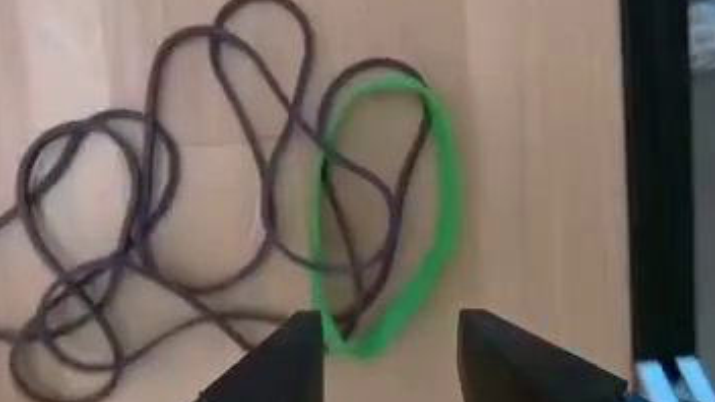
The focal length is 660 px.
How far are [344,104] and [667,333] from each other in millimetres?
117

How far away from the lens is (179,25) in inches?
6.59

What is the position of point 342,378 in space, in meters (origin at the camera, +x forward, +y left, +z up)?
(0.180, 0.004, -0.049)

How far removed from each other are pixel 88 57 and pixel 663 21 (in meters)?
0.155

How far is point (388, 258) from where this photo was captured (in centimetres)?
18.0

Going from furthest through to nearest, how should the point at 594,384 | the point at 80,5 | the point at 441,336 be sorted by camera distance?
the point at 441,336 → the point at 80,5 → the point at 594,384

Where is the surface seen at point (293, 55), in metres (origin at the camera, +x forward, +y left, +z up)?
(0.173, 0.017, 0.038)

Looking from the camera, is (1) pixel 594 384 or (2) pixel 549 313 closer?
(1) pixel 594 384

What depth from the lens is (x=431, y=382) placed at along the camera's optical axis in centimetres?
18.5

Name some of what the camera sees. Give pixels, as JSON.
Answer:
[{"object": "green rubber band", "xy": [382, 216]}]

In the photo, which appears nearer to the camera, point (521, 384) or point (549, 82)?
point (521, 384)

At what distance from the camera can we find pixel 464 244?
0.184m

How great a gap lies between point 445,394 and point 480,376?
9.8 cm

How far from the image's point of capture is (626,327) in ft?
0.635

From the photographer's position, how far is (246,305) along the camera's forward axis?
6.86 inches

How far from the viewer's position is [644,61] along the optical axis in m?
0.189

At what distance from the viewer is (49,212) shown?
6.49 inches

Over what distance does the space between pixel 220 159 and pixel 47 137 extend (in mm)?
43
